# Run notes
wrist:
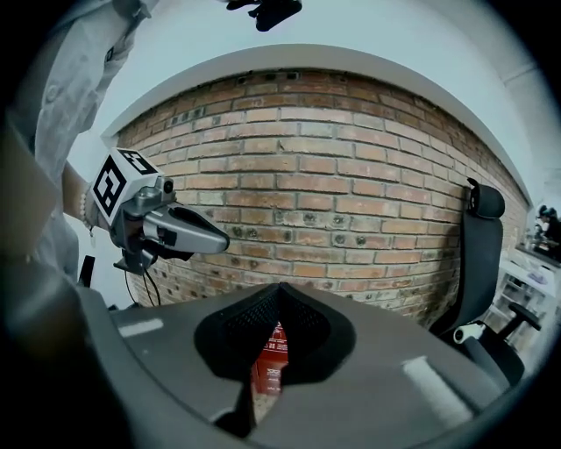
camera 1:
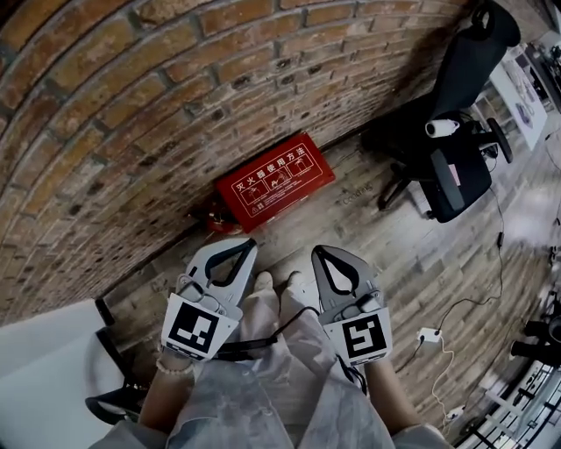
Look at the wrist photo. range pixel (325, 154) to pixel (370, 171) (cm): 16.2
